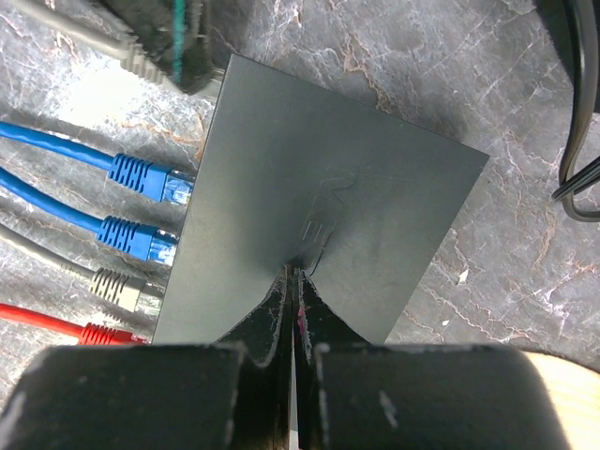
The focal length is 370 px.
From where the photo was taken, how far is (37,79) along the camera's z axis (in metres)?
0.142

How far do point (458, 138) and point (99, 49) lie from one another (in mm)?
148

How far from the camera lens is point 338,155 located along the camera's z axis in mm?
132

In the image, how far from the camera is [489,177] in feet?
0.536

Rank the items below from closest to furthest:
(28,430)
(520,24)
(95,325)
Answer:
(28,430) → (520,24) → (95,325)

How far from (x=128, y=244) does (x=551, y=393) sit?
0.238 metres

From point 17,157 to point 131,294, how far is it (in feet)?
0.248

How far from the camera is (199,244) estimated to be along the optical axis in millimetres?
144

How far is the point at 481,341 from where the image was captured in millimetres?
200

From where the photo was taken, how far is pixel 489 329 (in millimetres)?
197

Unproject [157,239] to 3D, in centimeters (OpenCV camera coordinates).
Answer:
(-5.9, 0.6, 15.2)

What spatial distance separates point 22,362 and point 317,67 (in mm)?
215

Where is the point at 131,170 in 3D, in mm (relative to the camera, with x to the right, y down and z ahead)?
(-65, -22, 143)

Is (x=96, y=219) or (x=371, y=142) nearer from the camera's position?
(x=371, y=142)

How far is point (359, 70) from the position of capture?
145 millimetres

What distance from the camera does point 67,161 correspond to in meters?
0.155

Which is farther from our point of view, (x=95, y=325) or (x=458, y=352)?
(x=95, y=325)

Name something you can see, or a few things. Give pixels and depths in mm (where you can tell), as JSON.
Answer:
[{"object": "red plug", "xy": [105, 333], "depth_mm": 173}, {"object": "switch port", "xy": [183, 225]}]
